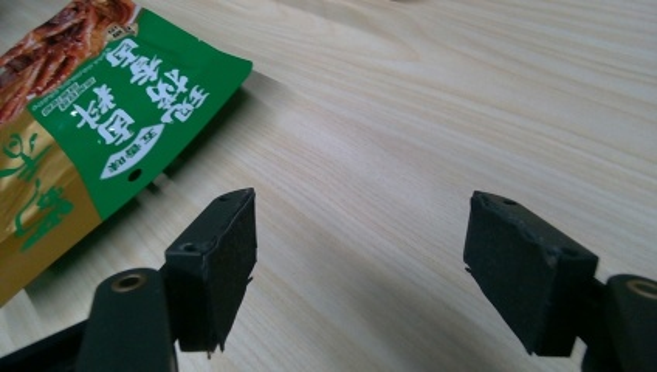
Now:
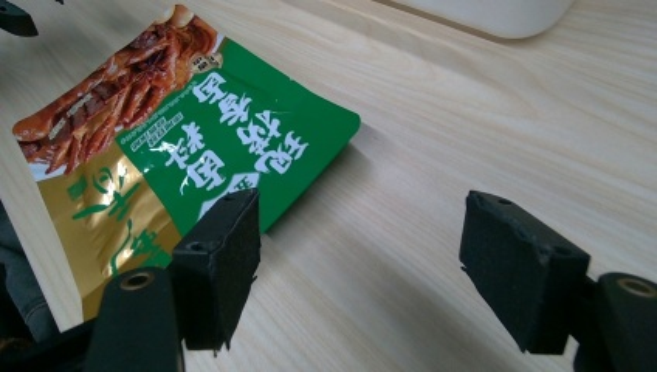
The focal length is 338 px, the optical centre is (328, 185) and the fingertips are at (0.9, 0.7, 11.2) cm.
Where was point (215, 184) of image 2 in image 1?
[123, 139]
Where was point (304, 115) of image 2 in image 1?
[209, 70]
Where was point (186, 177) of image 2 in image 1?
[97, 136]
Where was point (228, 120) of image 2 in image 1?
[138, 80]
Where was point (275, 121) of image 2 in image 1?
[183, 78]
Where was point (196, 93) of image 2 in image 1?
[109, 59]
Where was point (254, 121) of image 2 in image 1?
[164, 80]
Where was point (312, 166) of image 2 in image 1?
[208, 111]
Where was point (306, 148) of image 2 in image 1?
[206, 97]
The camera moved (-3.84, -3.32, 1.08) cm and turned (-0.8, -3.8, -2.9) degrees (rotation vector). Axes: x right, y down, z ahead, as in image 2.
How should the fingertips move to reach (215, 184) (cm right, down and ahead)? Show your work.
Same point in image 1: (123, 139)
Lens distortion: small
Without the rotation = (123, 139) rotated by (0.8, 3.8, 2.9) degrees = (155, 127)
Shift in x = 155 - 215 = -60 px
Pixels from centre = 155 - 328 = -173 px
Depth = (focal length × move right - pixels from centre × move ahead) / shift = (338 × (-3.84) - (-173) × 1.08) / (-60) = (-1297.92 - (-186.84)) / (-60) = -1111.08 / (-60) = 18.5 cm
Right of the camera = (x - centre x) × depth / focal length = (215 - 328) × 18.5 / 338 = -6.2 cm
Down from the camera = (y - centre y) × depth / focal length = (184 - 185) × 18.5 / 338 = -0.1 cm
Offset = (right, down, depth) - fingertips = (-6.2, -0.1, 18.5) - (0.9, 0.7, 11.2) = (-7.1, -0.8, 7.3) cm
Between the fingers? no
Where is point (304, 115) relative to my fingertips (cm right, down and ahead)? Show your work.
Same point in image 1: (209, 70)
Lens distortion: small
Without the rotation = (209, 70) rotated by (0.8, 3.8, 2.9) degrees = (239, 62)
Shift in x = 239 - 304 = -65 px
Pixels from centre = 239 - 328 = -89 px
Depth = (focal length × move right - pixels from centre × move ahead) / shift = (338 × (-3.84) - (-89) × 1.08) / (-65) = (-1297.92 - (-96.12)) / (-65) = -1201.8 / (-65) = 18.5 cm
Right of the camera = (x - centre x) × depth / focal length = (304 - 328) × 18.5 / 338 = -1.3 cm
Down from the camera = (y - centre y) × depth / focal length = (115 - 185) × 18.5 / 338 = -3.8 cm
Offset = (right, down, depth) - fingertips = (-1.3, -3.8, 18.5) - (0.9, 0.7, 11.2) = (-2.2, -4.5, 7.3) cm
Between the fingers? no
